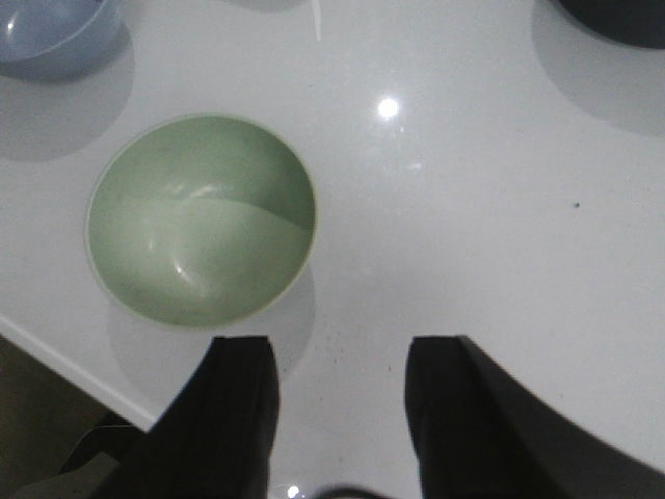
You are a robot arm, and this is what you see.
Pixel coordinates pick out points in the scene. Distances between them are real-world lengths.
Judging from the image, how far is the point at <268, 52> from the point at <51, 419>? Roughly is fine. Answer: Around 99 centimeters.
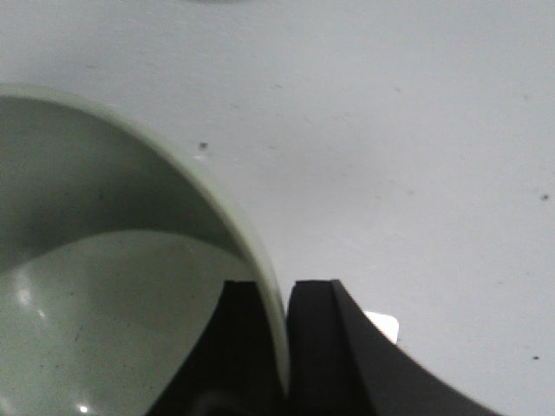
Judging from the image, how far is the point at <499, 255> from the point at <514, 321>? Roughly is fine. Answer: Around 3 centimeters.
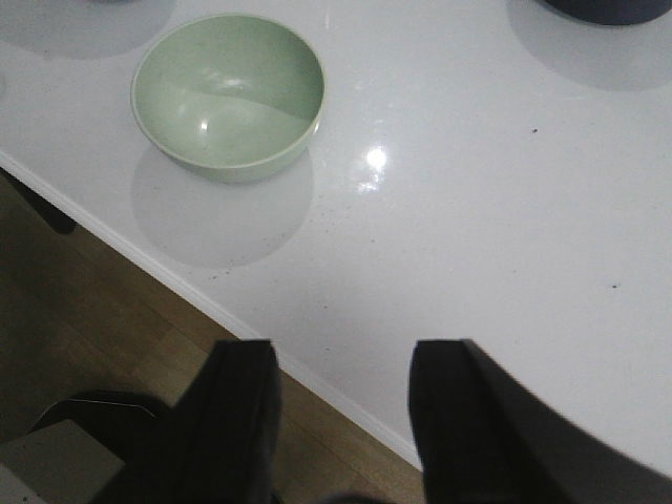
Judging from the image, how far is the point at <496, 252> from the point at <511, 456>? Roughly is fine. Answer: Around 32 centimeters.
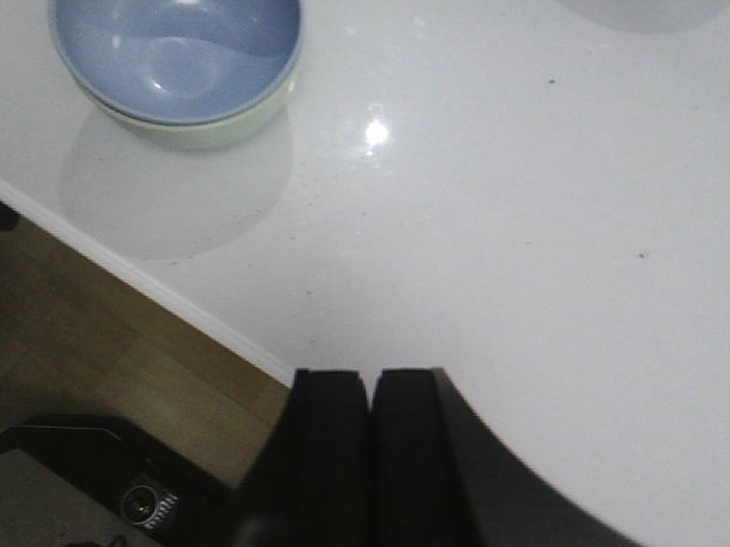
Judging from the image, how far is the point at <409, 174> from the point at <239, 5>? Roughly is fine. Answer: Around 15 centimeters.
